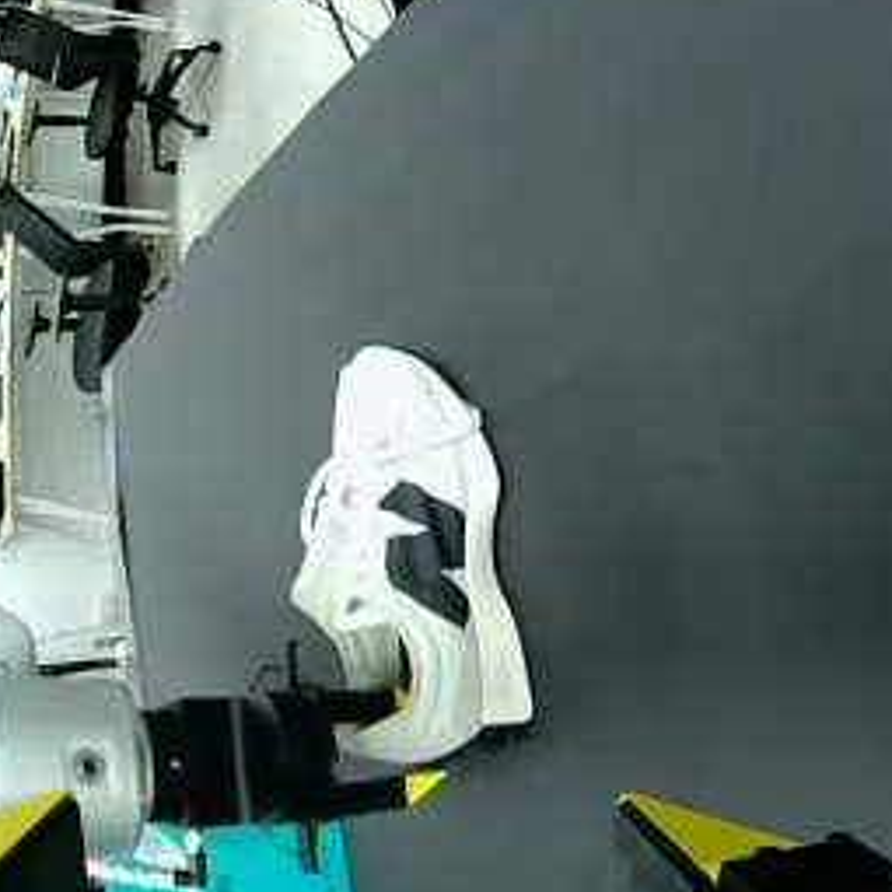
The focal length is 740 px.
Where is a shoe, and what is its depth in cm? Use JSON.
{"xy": [400, 512], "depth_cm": 46.1}
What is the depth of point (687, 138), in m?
0.34
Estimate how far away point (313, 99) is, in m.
2.08
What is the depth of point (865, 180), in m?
0.26
